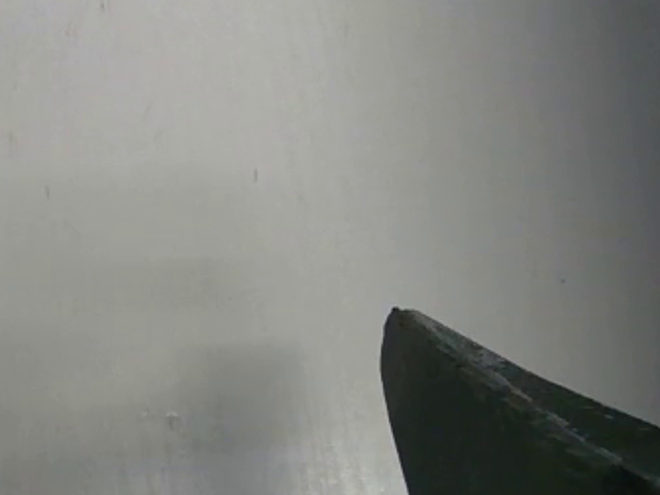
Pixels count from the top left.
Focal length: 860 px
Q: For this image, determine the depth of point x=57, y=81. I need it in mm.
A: About 195mm.
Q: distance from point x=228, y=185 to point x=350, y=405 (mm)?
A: About 57mm.
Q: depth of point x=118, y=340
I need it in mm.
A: About 183mm.
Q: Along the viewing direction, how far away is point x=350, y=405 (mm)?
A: About 194mm.
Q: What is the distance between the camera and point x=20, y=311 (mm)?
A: About 179mm.
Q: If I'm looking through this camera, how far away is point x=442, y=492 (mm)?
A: About 126mm.
